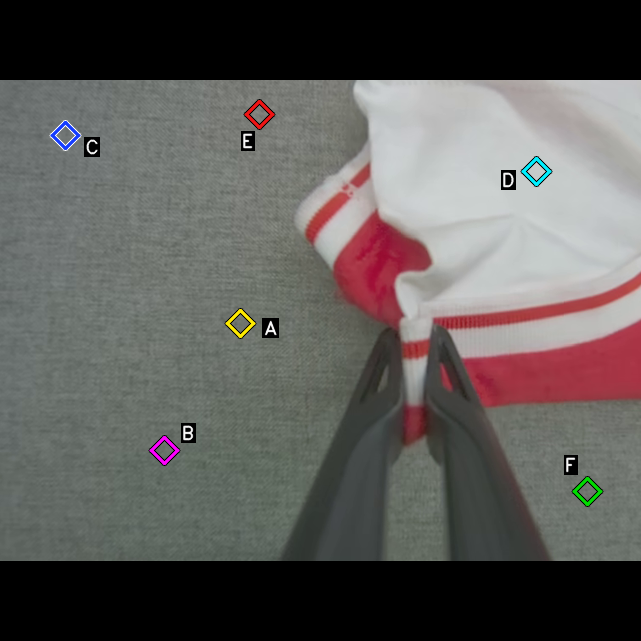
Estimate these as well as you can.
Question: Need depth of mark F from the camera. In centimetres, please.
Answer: 12.6 cm.

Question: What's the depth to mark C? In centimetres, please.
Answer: 14.9 cm.

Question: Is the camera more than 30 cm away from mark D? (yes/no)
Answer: No.

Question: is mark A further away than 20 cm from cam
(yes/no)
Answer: No.

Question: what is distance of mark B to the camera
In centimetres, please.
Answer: 13.5 cm.

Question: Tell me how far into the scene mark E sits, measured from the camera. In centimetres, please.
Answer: 14.7 cm.

